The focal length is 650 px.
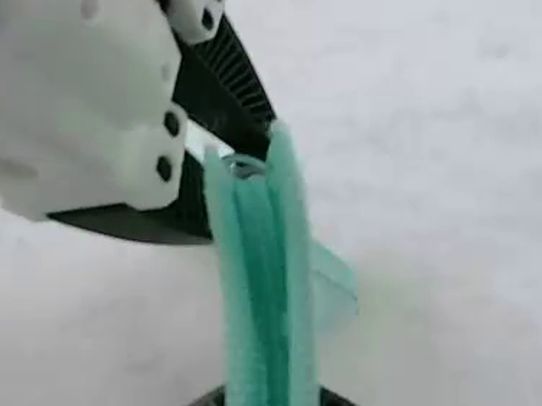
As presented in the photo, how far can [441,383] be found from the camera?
17.6cm

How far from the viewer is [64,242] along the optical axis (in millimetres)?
233

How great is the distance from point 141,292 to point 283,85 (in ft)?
0.27

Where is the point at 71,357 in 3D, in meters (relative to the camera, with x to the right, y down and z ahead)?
(-0.066, 0.052, 0.225)

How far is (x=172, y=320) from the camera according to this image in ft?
0.69

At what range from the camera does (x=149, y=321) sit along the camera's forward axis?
0.21 m

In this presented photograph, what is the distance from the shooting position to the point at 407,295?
0.600ft

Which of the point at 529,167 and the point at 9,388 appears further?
the point at 9,388

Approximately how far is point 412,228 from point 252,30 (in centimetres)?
8.5

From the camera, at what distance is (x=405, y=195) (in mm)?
187

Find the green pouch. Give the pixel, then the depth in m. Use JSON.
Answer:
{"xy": [260, 262], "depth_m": 0.108}

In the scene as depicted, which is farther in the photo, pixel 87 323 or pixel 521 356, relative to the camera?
pixel 87 323

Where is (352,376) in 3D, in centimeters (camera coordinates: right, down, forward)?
(2.3, 4.9, 18.7)

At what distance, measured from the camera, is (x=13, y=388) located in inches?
9.19

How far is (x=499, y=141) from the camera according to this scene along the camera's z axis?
0.18 meters

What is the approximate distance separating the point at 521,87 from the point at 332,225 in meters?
0.07

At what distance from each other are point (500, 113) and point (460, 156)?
1.6cm
